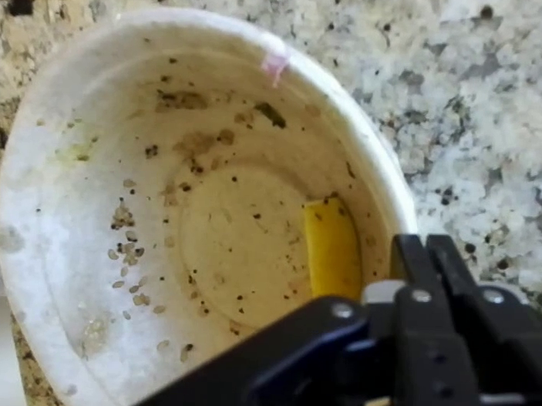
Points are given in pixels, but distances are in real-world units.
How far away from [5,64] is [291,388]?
0.310m

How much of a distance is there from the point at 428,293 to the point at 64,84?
5.92 inches

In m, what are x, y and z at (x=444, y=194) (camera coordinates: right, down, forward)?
(0.073, -0.004, 0.231)

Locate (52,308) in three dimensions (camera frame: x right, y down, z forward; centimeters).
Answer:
(-8.7, 4.3, 23.4)

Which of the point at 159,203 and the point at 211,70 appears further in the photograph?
the point at 159,203

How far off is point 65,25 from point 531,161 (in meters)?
0.247

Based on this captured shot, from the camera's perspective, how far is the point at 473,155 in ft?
0.730

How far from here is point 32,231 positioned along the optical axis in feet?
0.761

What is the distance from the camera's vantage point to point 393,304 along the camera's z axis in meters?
0.125

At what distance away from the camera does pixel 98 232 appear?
24.8 centimetres

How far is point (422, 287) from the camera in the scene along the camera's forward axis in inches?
5.10

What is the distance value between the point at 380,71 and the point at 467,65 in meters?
0.036

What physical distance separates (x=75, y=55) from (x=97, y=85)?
0.60 inches

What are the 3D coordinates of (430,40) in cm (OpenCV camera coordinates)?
(6.3, -6.4, 22.2)

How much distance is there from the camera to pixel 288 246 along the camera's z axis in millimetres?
248

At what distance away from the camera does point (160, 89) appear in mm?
219

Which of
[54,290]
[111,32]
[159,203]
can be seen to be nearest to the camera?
[111,32]

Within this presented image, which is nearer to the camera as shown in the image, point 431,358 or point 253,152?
point 431,358

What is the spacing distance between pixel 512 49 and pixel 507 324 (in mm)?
133

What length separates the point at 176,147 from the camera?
9.67 inches

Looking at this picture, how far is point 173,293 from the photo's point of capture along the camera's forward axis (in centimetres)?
26.3

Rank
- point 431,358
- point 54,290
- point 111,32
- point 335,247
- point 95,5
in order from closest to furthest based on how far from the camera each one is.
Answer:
1. point 431,358
2. point 111,32
3. point 335,247
4. point 54,290
5. point 95,5

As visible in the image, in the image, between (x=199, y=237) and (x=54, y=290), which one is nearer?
(x=54, y=290)
